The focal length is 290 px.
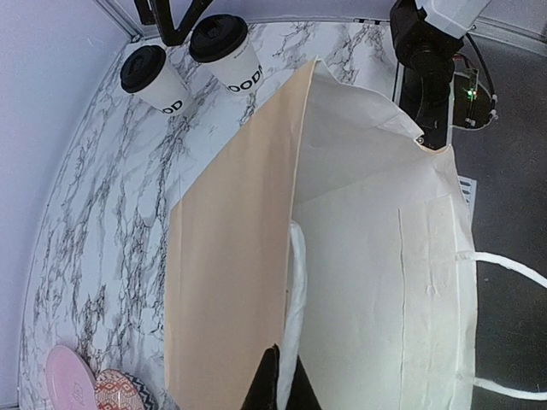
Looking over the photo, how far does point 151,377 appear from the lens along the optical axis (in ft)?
1.195

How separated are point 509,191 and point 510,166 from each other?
3.6 cm

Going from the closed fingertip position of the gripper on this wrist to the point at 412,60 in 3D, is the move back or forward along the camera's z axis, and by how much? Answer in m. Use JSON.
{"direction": "forward", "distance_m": 0.161}

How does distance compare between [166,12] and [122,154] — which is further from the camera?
[122,154]

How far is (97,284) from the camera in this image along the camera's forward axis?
441 millimetres

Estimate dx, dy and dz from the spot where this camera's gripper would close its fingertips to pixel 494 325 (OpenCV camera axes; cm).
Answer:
(25.0, 8.1, 16.1)

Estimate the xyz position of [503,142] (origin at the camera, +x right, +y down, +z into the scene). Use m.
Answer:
(0.302, -0.092, 0.299)

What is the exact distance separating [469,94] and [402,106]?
11.1cm

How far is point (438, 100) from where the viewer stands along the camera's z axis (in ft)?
1.072

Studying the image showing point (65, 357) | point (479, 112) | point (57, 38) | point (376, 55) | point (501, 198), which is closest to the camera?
point (501, 198)

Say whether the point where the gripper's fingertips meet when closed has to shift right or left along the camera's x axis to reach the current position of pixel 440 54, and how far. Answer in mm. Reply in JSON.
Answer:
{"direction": "right", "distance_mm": 171}

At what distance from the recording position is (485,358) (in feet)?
0.809

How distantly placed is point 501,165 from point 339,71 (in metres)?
0.269

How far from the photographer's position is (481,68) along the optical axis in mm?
329

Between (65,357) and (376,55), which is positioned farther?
(65,357)

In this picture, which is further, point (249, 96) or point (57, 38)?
point (57, 38)

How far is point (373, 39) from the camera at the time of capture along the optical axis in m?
0.395

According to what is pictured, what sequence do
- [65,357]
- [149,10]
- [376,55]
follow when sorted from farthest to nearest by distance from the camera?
[65,357]
[376,55]
[149,10]

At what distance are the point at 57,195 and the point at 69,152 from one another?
0.366 feet

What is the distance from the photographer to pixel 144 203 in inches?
17.59

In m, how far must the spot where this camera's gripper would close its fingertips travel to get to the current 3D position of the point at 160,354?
0.366

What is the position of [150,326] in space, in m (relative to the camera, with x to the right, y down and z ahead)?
(-0.194, 0.176, 0.385)

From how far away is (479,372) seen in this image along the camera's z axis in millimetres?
244

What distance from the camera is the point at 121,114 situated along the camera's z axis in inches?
21.22

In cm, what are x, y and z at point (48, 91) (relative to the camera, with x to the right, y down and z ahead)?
(-56.7, -29.2, 51.1)

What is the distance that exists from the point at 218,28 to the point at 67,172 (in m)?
0.505

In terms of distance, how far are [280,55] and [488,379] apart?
561 mm
